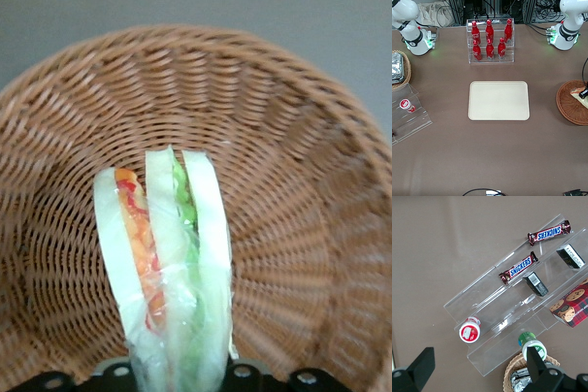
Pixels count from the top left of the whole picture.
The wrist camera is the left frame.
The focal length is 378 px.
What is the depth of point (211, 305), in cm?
12.8
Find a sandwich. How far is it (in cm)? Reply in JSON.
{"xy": [168, 293], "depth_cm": 12.9}
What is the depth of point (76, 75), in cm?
21.0
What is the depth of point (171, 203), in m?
0.145
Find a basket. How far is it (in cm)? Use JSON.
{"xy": [308, 197], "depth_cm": 25.5}
